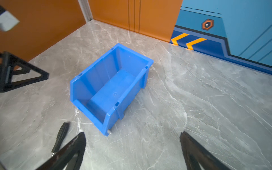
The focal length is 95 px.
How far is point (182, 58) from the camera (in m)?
0.466
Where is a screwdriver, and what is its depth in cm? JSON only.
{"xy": [61, 137], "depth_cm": 28.1}
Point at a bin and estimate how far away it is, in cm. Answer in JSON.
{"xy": [108, 88], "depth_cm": 37.9}
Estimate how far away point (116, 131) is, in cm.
29.6
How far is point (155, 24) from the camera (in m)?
0.537
